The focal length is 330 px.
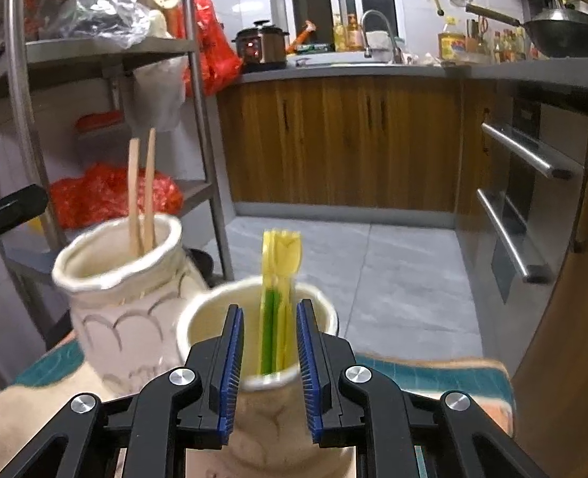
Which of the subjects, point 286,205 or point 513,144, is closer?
point 513,144

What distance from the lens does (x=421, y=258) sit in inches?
52.85

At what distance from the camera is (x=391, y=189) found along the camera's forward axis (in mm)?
1536

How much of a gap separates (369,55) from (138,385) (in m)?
1.867

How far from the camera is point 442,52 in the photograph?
57.87 inches

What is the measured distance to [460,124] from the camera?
4.213 ft

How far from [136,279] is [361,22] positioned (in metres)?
2.068

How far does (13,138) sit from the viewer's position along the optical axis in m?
0.601

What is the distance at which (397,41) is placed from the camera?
1.612 meters

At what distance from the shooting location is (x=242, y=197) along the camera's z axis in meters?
1.813

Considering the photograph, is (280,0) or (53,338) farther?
(280,0)

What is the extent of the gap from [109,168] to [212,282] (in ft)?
1.665

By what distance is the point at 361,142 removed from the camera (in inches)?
58.00

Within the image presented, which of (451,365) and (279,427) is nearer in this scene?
(279,427)

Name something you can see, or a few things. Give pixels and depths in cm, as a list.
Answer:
- chopsticks (149, 201): 19.2 cm
- cream jar (207, 308): 17.4 cm
- vase (122, 308): 14.4 cm

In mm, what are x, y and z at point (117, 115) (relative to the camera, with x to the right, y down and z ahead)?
(-515, -365, 816)

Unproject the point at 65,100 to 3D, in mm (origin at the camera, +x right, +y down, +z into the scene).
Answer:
(-678, -416, 742)

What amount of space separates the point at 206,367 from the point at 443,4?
84.30 inches
